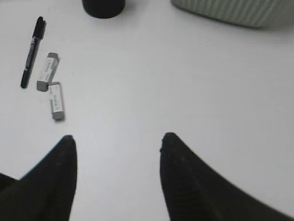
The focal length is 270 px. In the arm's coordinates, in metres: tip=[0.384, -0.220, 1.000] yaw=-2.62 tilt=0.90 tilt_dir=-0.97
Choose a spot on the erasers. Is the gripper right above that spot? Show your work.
Erasers: at (55, 101)
Going straight down, the gripper lands at: (134, 206)
Offset right in the image ≈ -0.100 m
Offset up in the image ≈ 0.133 m
Image right, in the arm's axes = (cos(yaw), sin(yaw)) = (cos(-2.62), sin(-2.62)) = (-0.867, -0.498)
Image up, in the arm's axes = (-sin(yaw), cos(yaw)) = (0.498, -0.867)
Move = offset right · image right + offset up · image up = -0.100 · (-0.867, -0.498) + 0.133 · (0.498, -0.867) = (0.153, -0.066) m
Target = tip + move = (0.384, -0.220) + (0.153, -0.066) = (0.537, -0.286) m
Distance to move = √(0.153² + (-0.066)²) = 0.167 m
Lined up (within 0.02 m)? 0.167 ≥ 0.02, so no
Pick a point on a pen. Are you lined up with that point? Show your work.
Pen: at (31, 51)
Going straight down, the gripper lands at: (134, 206)
Offset right in the image ≈ -0.147 m
Offset up in the image ≈ 0.222 m
Image right, in the arm's axes = (cos(yaw), sin(yaw)) = (cos(-2.62), sin(-2.62)) = (-0.867, -0.498)
Image up, in the arm's axes = (-sin(yaw), cos(yaw)) = (0.498, -0.867)
Move = offset right · image right + offset up · image up = -0.147 · (-0.867, -0.498) + 0.222 · (0.498, -0.867) = (0.238, -0.119) m
Target = tip + move = (0.384, -0.220) + (0.238, -0.119) = (0.622, -0.339) m
Distance to move = √(0.238² + (-0.119)²) = 0.266 m
Lined up (within 0.02 m)? 0.266 ≥ 0.02, so no
